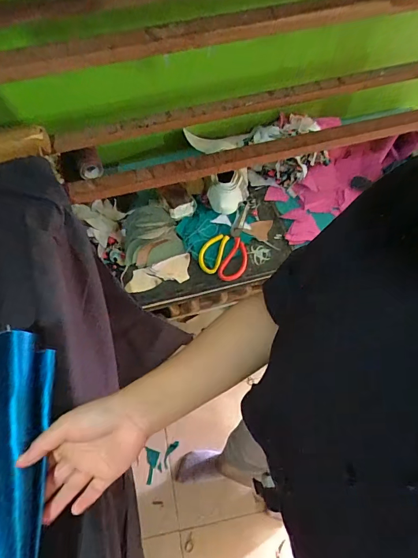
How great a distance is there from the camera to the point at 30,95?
2.865ft

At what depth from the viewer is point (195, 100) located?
98.1 centimetres

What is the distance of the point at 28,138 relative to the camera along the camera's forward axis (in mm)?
698

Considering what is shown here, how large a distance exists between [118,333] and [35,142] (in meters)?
0.467

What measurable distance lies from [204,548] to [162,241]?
0.947m

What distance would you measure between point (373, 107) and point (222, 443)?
115.4 cm

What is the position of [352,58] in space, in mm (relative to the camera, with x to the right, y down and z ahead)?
(418, -644, 1084)

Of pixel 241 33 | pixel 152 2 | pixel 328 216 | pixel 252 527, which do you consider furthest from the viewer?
pixel 252 527

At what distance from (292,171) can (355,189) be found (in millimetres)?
181

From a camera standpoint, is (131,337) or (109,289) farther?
(131,337)

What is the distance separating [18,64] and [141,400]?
1.463ft

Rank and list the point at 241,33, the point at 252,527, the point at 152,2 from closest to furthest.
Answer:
the point at 241,33 < the point at 152,2 < the point at 252,527

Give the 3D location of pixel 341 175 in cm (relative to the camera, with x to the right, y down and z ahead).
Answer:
(35.6, -27.8, 99.9)

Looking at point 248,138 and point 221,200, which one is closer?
point 221,200

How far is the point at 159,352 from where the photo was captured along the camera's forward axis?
3.653ft

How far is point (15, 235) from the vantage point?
60.8cm

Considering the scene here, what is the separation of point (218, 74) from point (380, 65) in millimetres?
364

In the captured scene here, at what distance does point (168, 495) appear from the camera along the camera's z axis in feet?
3.899

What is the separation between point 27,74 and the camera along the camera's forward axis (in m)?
0.488

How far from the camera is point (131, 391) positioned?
0.364 meters

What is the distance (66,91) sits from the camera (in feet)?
2.812

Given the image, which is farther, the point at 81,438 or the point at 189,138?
the point at 189,138

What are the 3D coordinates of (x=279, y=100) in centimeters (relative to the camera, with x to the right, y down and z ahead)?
(15.2, -38.5, 80.4)
